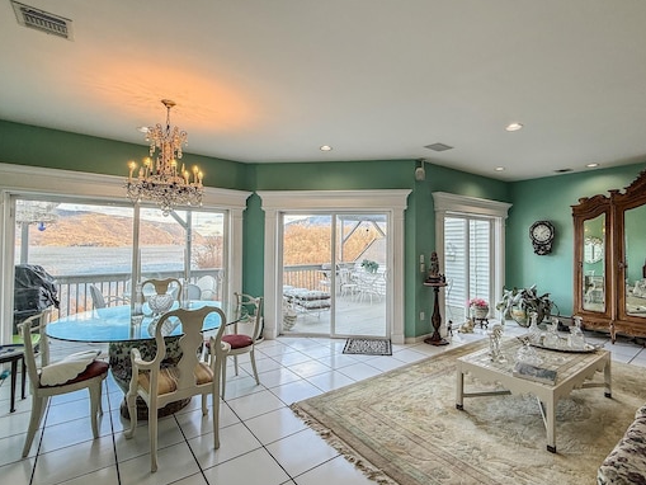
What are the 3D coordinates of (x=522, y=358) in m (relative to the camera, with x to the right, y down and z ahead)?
(1.66, 0.96, 2.65)

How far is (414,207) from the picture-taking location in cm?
460

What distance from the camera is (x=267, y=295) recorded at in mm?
4969

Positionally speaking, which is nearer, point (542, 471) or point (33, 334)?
point (542, 471)

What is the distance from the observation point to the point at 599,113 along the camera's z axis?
283cm

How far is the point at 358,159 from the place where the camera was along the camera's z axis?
4680 mm

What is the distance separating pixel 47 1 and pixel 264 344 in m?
3.95

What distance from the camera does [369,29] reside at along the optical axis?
1822 mm

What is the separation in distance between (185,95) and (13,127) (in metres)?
2.16

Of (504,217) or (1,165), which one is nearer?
(1,165)

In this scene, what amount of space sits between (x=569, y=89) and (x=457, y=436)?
9.03ft

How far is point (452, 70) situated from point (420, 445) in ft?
8.61

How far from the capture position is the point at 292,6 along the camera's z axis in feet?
5.48

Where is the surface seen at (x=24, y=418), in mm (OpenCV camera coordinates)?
(-2325, 1377, 2874)

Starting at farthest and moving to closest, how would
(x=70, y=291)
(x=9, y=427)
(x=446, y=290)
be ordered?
(x=446, y=290) → (x=70, y=291) → (x=9, y=427)

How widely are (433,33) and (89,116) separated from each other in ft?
10.6

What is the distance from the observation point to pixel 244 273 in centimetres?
511

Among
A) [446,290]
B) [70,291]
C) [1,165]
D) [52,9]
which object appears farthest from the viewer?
[446,290]

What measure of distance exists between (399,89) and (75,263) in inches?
159

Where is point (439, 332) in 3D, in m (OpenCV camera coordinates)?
(1.67, 1.26, 4.63)

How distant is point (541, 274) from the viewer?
18.7 ft

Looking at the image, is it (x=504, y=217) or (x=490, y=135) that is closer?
(x=490, y=135)

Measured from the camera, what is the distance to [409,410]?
2.80m
